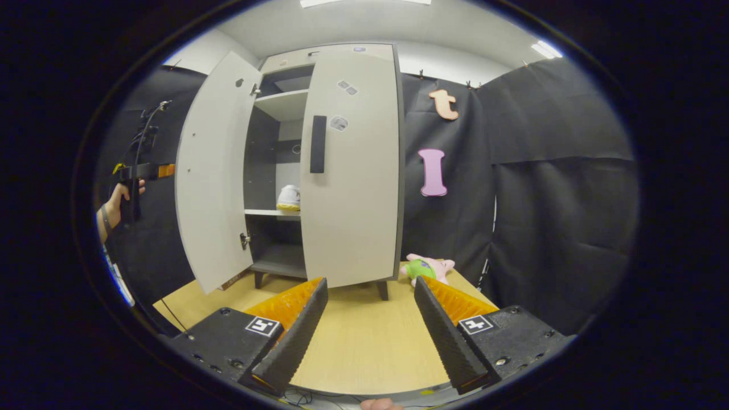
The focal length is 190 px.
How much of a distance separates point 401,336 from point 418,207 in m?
0.778

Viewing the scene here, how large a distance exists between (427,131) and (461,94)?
1.711 feet

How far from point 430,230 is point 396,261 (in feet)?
1.876

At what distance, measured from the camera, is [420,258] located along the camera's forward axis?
0.751 meters

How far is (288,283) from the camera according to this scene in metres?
0.601

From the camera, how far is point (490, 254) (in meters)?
1.028

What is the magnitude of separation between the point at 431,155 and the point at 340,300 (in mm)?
946

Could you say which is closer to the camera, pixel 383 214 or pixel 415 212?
pixel 383 214

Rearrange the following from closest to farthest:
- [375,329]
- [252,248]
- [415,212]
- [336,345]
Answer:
[336,345], [375,329], [252,248], [415,212]

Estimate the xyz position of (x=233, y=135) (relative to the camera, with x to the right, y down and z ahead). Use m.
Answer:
(-0.406, -0.256, 0.410)

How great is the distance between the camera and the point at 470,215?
1010mm

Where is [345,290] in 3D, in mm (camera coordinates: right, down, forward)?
(-71, 333, 599)

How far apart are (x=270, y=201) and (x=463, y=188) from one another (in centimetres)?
105.4

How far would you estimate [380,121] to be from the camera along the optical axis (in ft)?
1.470

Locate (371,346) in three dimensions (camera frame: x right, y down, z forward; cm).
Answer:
(1.3, 38.0, 32.7)

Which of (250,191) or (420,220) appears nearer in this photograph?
(250,191)

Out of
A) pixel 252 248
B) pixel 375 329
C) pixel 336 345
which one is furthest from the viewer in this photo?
pixel 252 248

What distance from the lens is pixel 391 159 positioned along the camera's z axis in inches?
18.71

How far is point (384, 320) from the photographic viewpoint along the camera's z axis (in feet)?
1.430

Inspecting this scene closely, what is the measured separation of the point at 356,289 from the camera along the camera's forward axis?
2.004ft

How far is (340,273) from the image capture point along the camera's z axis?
474 millimetres

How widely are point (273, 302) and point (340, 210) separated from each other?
0.362 m

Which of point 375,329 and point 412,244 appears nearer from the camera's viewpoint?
point 375,329
